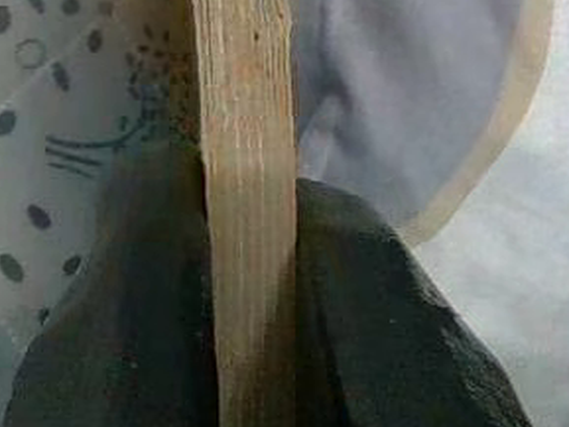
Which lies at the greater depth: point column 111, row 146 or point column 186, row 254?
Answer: point column 111, row 146
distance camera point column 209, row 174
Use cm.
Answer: 7.7 cm
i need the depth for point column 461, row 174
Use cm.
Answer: 25.5 cm
